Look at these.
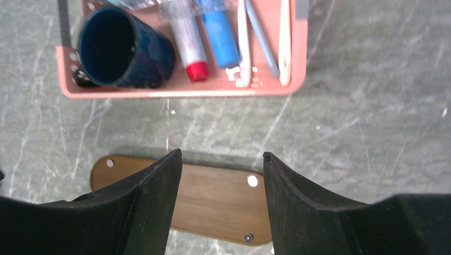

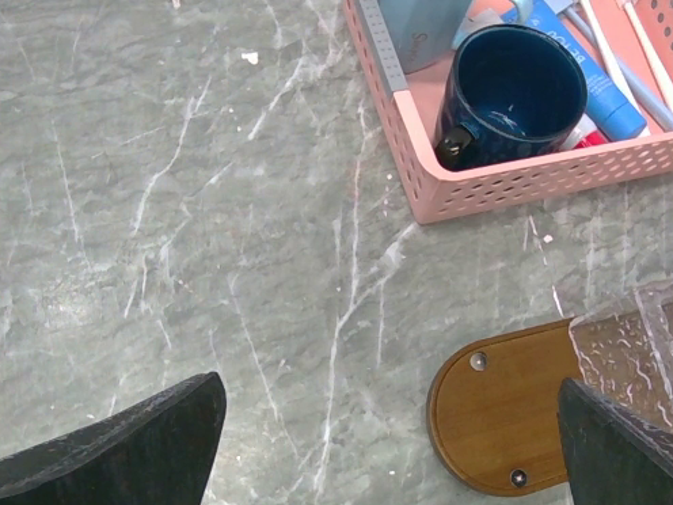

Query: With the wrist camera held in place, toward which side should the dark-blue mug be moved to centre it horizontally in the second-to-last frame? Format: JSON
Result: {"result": "right"}
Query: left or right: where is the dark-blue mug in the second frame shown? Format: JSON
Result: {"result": "right"}
